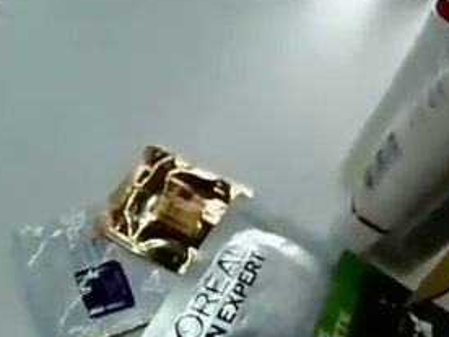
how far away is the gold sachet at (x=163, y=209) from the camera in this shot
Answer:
168 millimeters
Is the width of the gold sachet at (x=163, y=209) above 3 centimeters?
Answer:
Yep
